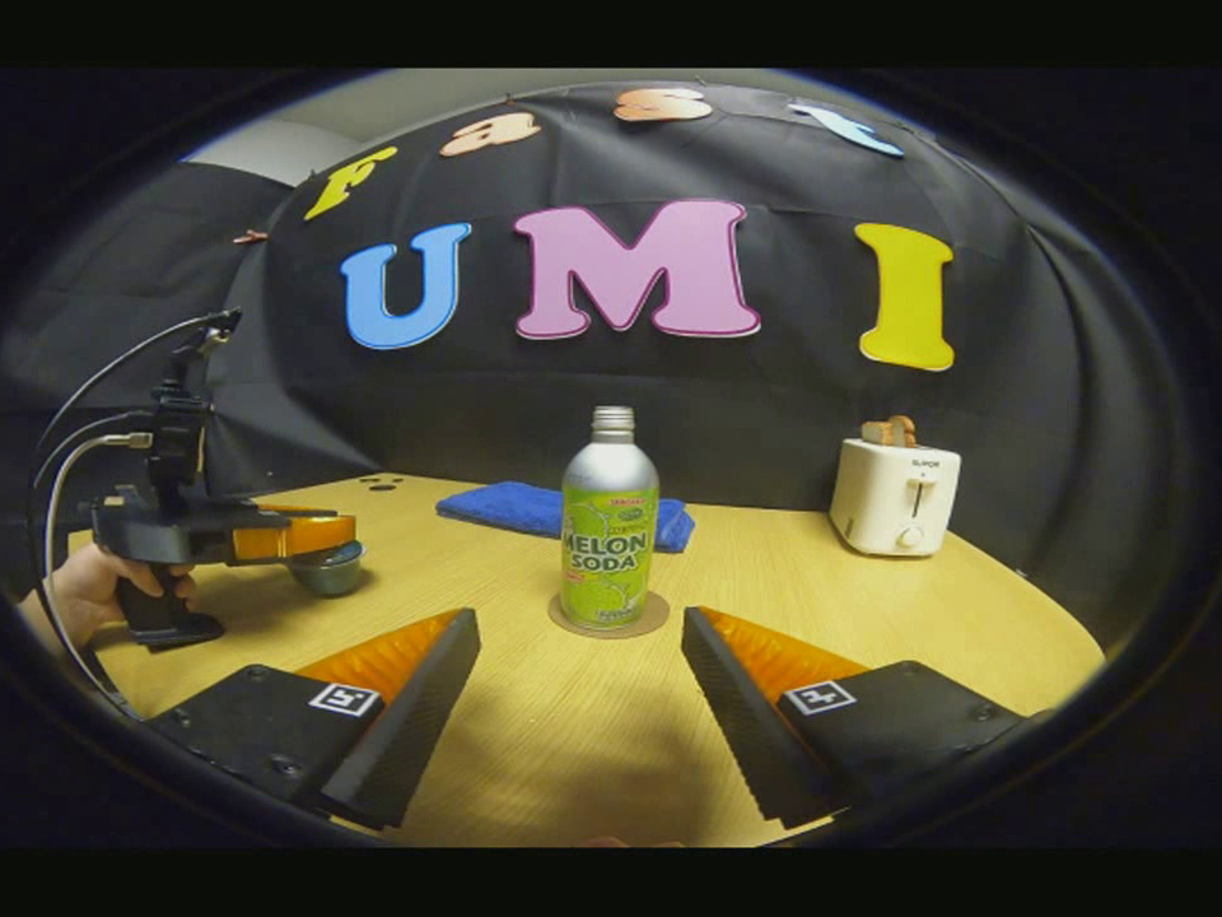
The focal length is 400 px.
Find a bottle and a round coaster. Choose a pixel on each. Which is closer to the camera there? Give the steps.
Bottle: pixel (609, 485), depth ≈ 28.3 cm
Round coaster: pixel (654, 615), depth ≈ 32.4 cm
Compare the depths: 28.3 < 32.4
Closer: bottle
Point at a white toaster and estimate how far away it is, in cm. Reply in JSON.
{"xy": [898, 479], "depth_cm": 35.7}
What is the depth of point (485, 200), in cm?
57.2
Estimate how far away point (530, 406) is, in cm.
68.6
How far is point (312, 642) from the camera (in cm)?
23.8
